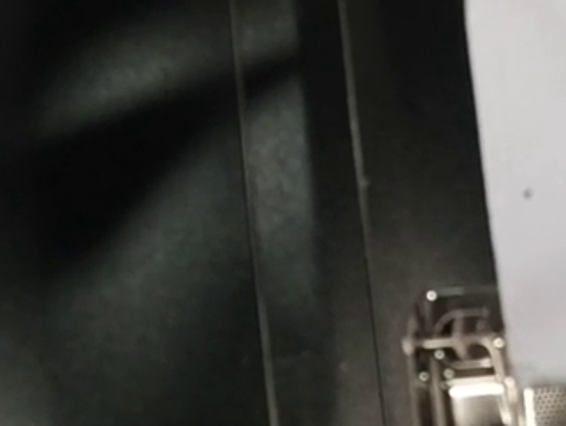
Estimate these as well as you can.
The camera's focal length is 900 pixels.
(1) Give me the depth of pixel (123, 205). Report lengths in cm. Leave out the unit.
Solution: 15.0
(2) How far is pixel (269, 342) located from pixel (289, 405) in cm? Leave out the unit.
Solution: 1.0
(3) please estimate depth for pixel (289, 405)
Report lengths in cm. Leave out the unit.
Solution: 13.9
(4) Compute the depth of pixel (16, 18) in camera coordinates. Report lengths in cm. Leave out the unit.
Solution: 16.0
